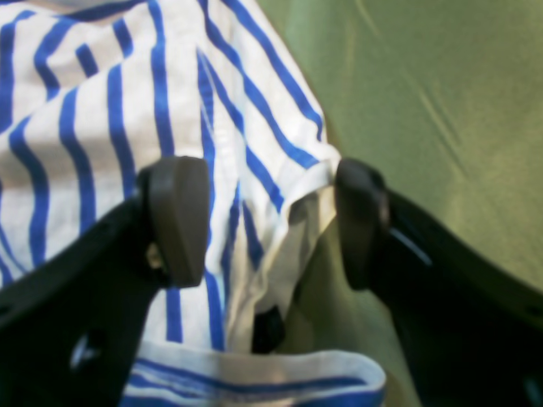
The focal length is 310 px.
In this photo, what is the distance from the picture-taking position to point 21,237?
0.465 ft

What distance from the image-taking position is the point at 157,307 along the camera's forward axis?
14.0 centimetres

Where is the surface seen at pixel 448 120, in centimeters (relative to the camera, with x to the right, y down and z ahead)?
(7.6, -3.6, 13.4)

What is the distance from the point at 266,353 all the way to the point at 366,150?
9.7cm

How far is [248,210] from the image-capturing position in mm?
133

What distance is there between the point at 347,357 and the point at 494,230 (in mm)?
78

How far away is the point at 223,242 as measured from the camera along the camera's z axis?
0.131 metres

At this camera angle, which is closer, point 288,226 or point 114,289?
point 114,289

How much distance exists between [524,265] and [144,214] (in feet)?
0.463

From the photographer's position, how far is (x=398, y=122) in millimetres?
137

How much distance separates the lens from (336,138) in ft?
0.461

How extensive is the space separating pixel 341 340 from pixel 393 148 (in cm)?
8.5

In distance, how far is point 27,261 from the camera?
0.140m

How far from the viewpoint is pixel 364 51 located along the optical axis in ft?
0.472

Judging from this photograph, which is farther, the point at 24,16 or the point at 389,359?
the point at 24,16

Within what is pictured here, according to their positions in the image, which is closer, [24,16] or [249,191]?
[249,191]

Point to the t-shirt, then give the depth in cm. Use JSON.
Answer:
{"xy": [78, 113], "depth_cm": 14.2}

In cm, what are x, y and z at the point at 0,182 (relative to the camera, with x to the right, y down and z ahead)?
(-12.7, -1.0, 14.4)
